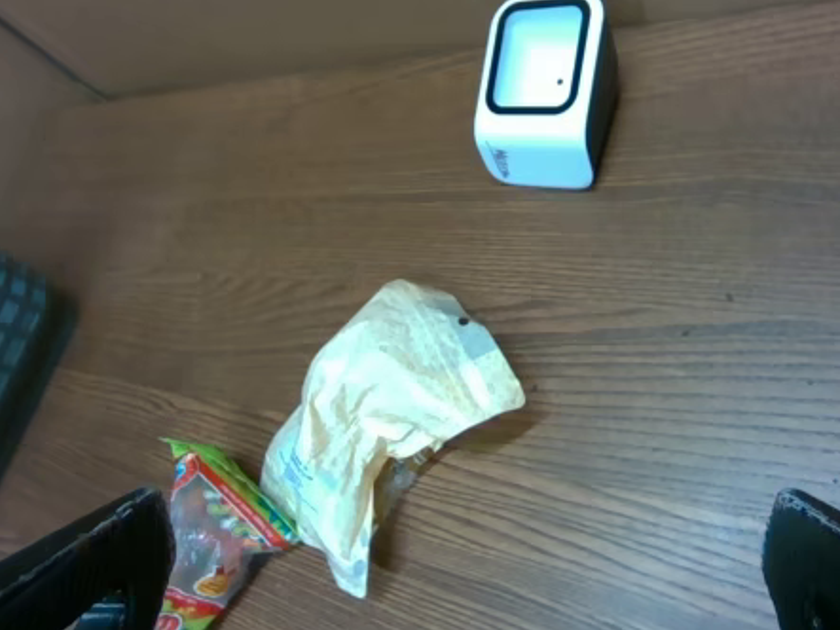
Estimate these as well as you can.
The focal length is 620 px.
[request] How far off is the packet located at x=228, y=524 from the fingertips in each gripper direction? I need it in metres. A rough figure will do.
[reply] 0.17 m to the left, 0.25 m down and 0.25 m forward
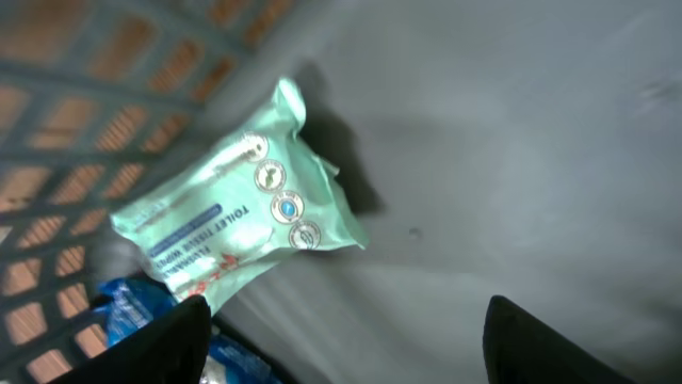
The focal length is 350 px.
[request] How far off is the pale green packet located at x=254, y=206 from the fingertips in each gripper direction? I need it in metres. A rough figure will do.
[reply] 0.04 m to the left, 0.00 m up and 0.06 m forward
